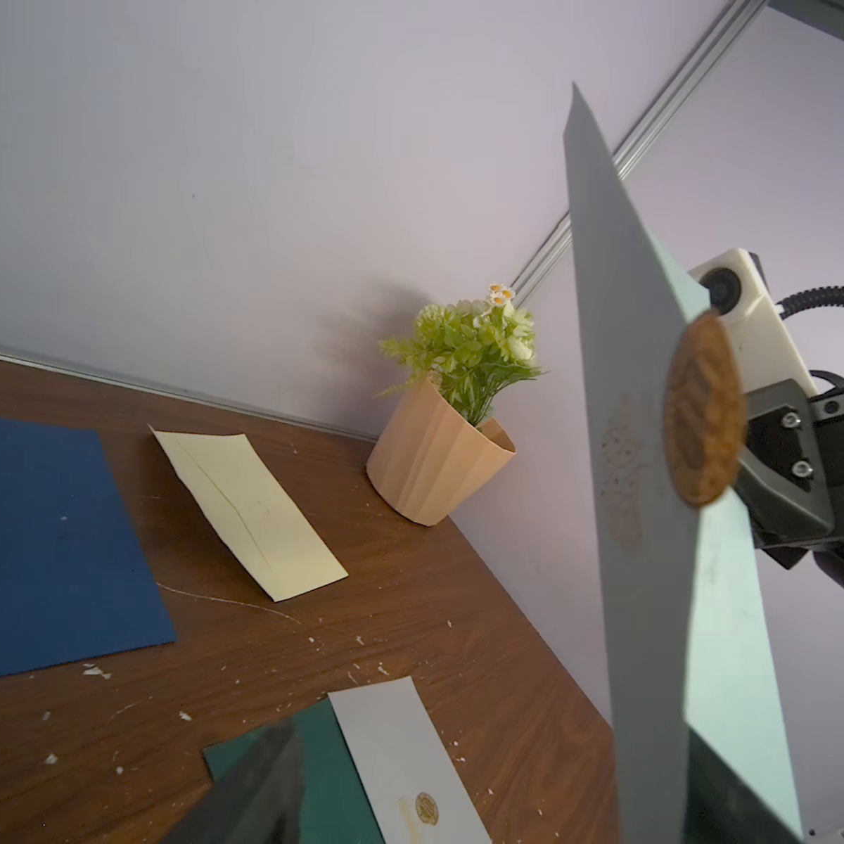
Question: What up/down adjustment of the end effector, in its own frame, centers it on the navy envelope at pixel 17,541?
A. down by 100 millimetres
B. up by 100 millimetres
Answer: A.

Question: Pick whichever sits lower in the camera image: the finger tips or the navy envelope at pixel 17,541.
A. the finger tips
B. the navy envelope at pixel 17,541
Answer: A.

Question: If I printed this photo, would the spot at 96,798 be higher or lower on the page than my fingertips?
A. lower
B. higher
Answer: A.

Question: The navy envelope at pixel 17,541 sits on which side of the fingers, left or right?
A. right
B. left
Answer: B.

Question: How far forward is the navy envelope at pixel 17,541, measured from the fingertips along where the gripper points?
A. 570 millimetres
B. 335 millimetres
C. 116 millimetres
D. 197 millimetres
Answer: D.

